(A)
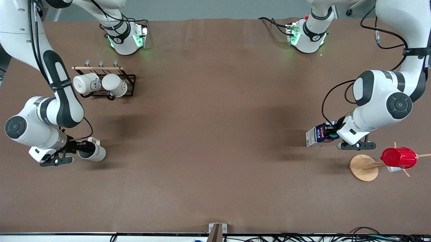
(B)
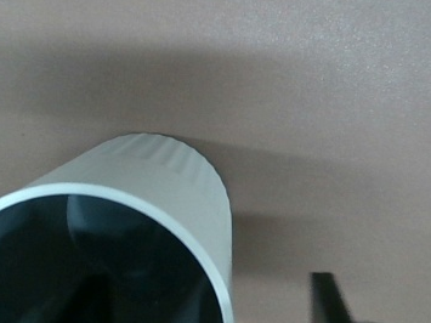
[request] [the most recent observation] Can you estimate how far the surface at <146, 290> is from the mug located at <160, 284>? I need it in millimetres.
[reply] 7
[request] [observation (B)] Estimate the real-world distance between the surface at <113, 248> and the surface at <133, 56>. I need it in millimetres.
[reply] 85
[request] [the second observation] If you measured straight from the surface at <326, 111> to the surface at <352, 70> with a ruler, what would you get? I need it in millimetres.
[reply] 20
